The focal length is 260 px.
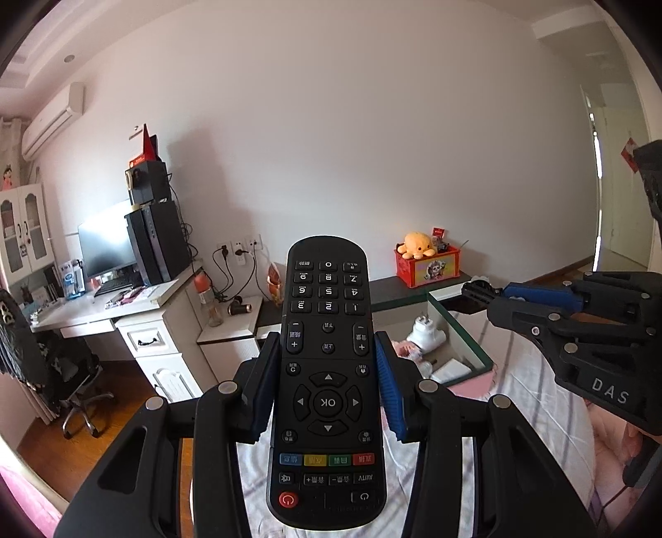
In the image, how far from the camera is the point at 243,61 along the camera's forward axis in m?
1.02

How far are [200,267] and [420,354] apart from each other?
1290mm

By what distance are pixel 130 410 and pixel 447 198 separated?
7.911 ft

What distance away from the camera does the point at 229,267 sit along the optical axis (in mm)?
1361

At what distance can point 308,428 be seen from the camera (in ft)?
0.27

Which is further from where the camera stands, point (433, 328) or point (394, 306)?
point (394, 306)

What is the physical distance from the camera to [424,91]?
1168mm

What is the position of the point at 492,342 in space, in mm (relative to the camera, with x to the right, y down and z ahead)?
(295, 123, 367)

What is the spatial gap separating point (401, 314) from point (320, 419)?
1.412 feet

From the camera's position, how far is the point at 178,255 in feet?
3.70

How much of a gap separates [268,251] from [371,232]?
579mm

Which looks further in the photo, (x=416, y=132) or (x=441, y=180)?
(x=441, y=180)

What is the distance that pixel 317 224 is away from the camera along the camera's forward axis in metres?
1.36

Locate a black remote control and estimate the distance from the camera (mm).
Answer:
(327, 373), 98 mm

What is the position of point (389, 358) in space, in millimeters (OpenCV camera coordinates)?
(25, 33, 93)

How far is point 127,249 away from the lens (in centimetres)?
110.8

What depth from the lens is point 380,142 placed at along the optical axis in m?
1.25

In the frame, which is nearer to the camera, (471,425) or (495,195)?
(471,425)
